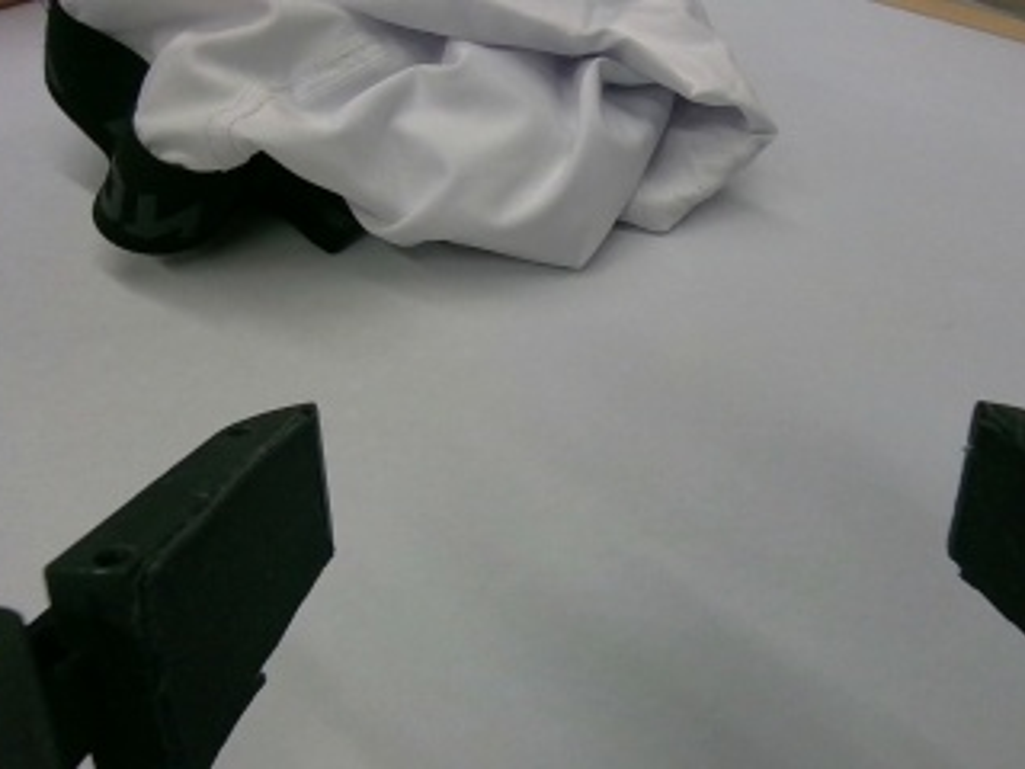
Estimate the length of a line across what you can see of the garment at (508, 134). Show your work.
Actual span: about 20.5 cm
Opposite edges: (88, 134), (773, 134)
Span in pixels = 773 - 88 = 685 px
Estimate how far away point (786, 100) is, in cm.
28.0
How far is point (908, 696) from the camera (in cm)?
12.5
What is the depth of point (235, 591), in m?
0.069
